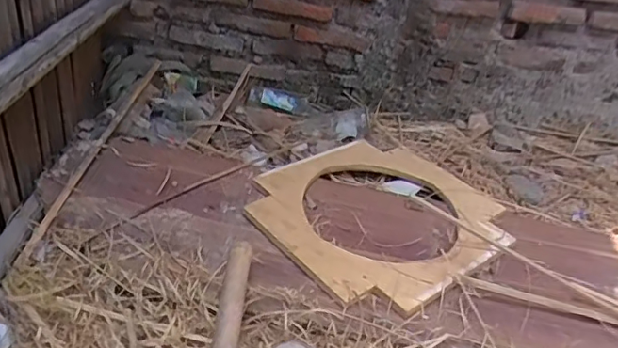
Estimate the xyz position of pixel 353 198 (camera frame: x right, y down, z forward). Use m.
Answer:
(0.097, 0.054, 1.191)

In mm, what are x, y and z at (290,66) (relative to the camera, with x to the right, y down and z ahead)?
(-51, -298, 1522)

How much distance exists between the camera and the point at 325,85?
1.545m

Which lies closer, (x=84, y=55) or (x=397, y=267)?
(x=397, y=267)

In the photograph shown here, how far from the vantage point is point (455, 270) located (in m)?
1.001

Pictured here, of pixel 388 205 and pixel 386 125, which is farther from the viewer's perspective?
pixel 386 125

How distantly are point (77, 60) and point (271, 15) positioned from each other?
504 mm

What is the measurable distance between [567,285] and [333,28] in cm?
84.3

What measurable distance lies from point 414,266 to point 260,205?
1.055ft

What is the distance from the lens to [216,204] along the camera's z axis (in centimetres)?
112.1

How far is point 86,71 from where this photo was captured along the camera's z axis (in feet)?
4.392

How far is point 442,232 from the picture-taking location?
111.2 centimetres

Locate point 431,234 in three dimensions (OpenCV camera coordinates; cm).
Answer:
(24.8, 12.3, 111.4)

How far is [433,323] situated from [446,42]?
82.0cm

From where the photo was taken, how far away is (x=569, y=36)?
158.0 centimetres

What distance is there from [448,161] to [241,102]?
57.2 cm

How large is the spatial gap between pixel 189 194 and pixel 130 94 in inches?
14.52

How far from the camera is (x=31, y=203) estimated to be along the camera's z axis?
1027mm

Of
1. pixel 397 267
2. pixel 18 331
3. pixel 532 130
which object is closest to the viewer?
pixel 18 331

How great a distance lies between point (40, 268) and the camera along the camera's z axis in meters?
0.923

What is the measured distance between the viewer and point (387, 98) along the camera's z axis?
1.578 m

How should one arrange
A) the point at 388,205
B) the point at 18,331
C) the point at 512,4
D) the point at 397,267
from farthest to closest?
1. the point at 512,4
2. the point at 388,205
3. the point at 397,267
4. the point at 18,331

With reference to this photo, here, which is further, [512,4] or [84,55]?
[512,4]
